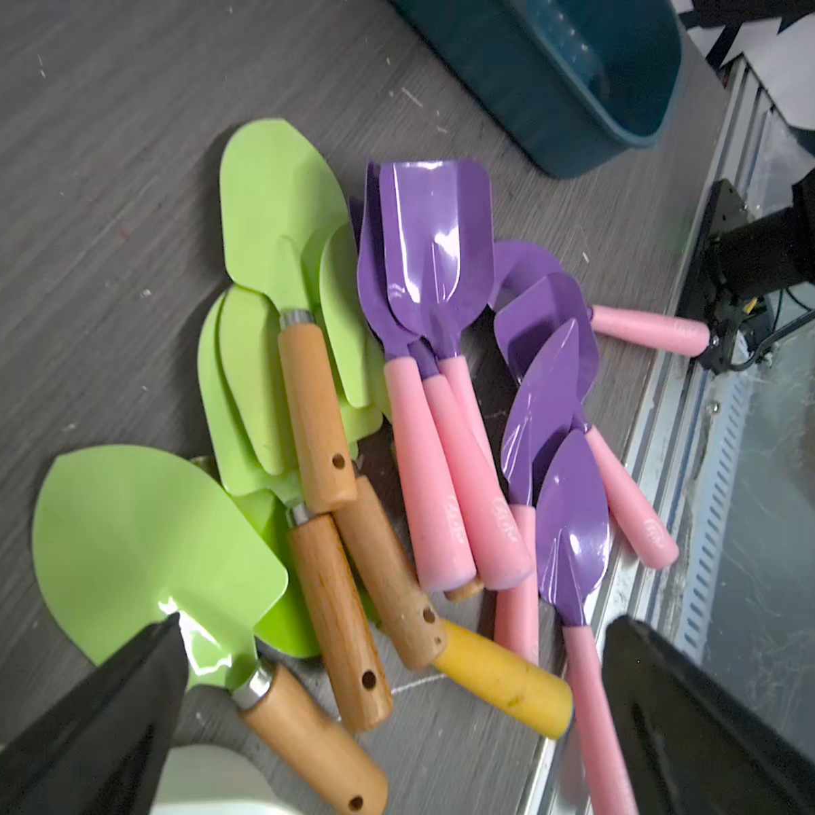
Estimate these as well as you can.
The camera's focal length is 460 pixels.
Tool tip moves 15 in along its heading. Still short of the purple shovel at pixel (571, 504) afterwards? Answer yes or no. No.
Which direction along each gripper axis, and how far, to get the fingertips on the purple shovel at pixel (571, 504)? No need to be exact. 5 in right, then 4 in down, then 6 in forward.
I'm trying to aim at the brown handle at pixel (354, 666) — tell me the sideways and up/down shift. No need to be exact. 0 in left, then 3 in down.
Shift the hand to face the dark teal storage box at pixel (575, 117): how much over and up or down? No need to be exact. 5 in right, then 4 in up.
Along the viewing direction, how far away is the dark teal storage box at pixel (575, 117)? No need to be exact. 11 in.
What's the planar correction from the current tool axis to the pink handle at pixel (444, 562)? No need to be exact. 1 in right, then 2 in down.
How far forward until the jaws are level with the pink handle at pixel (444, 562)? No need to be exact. 3 in.
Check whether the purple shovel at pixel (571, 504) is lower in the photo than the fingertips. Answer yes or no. No.
